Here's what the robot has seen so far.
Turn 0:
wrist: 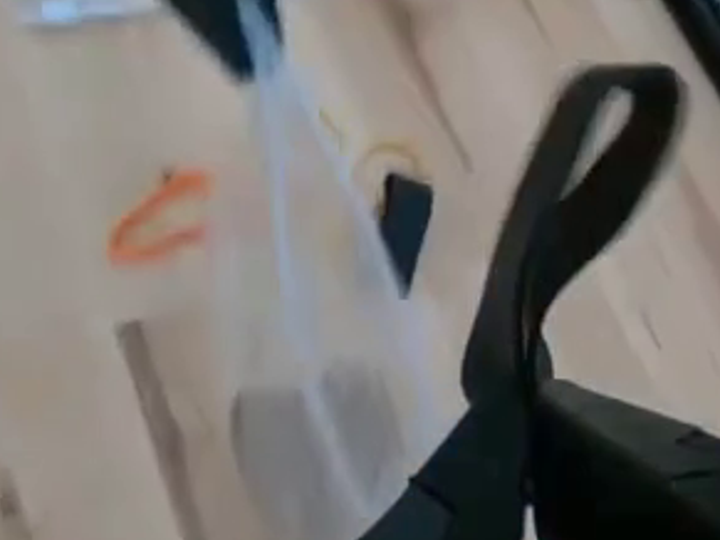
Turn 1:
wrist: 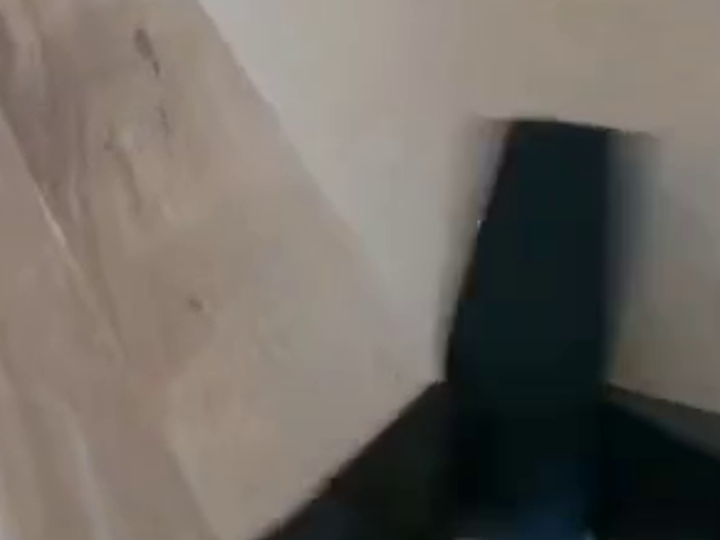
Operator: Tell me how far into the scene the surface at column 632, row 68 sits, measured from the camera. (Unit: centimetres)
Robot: 10.7 cm.
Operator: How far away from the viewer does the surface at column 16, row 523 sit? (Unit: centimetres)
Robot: 13.3 cm.
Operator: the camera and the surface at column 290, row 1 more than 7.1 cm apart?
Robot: Yes.
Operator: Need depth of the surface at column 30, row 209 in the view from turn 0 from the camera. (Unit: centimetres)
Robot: 33.5 cm.
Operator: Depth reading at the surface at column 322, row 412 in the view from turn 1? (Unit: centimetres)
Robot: 11.6 cm.
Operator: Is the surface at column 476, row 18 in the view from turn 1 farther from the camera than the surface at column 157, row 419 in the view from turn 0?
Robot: No.
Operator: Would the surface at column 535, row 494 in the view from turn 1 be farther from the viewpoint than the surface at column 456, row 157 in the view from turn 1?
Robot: No.
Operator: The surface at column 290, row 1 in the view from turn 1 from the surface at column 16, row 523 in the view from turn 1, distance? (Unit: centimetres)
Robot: 9.4 cm.
